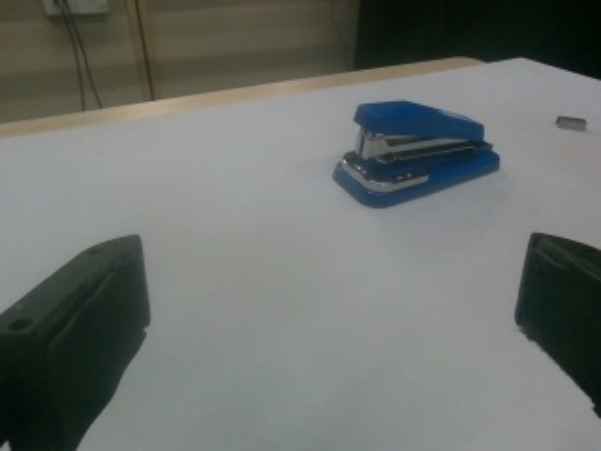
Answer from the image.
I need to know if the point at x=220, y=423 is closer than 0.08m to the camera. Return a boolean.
False
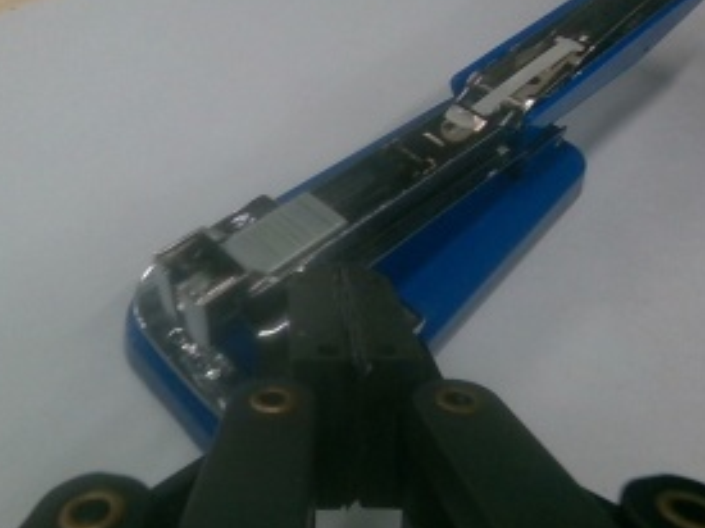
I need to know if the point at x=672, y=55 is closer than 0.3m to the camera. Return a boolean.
True
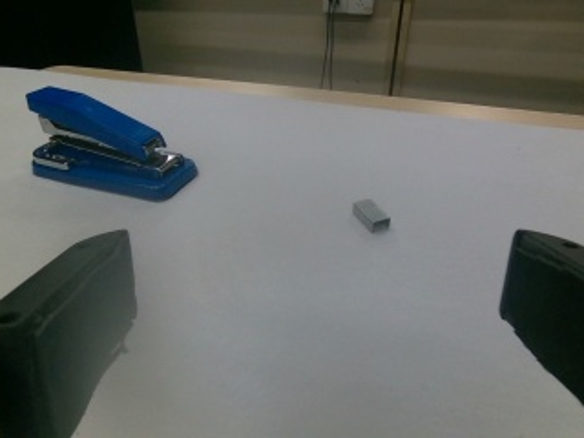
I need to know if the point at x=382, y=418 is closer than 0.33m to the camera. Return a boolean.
True
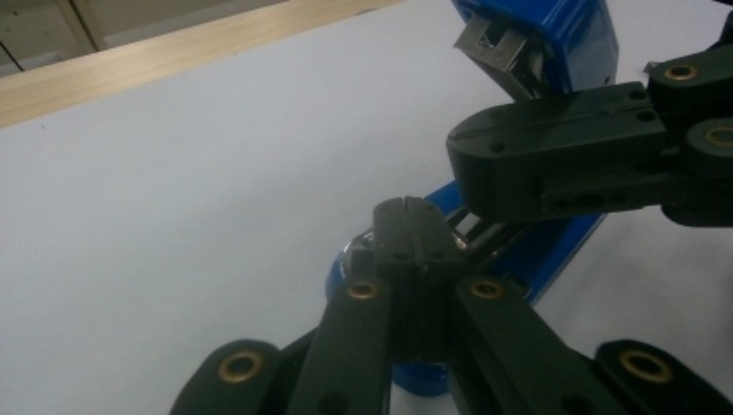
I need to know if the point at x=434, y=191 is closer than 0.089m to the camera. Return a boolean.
False
